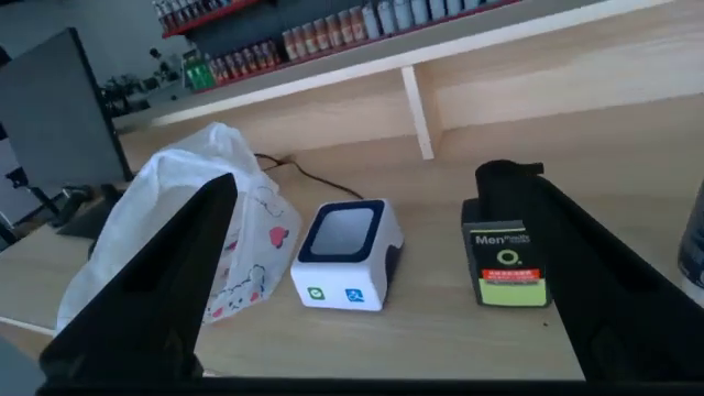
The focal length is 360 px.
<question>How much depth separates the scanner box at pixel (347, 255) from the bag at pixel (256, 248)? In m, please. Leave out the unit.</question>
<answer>0.078</answer>
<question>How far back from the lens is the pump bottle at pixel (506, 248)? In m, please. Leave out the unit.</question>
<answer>0.279</answer>
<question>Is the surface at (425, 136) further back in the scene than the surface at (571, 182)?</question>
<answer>yes</answer>
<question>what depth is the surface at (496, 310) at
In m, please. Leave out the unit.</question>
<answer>0.321</answer>
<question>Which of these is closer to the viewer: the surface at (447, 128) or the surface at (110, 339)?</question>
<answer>surface at (110, 339)</answer>
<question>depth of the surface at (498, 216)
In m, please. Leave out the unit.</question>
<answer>0.270</answer>
